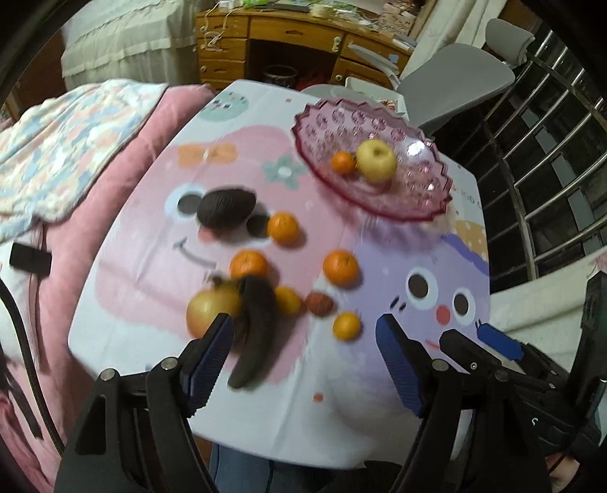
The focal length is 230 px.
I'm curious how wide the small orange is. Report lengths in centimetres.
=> Maybe 3.5 centimetres.
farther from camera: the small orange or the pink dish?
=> The pink dish, by depth.
